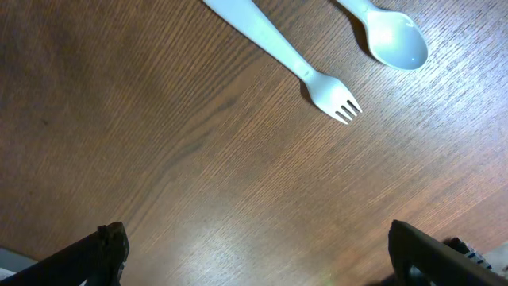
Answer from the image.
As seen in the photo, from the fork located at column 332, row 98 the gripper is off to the left.
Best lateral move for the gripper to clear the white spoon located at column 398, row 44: left.
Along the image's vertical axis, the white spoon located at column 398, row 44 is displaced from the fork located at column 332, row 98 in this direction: up.
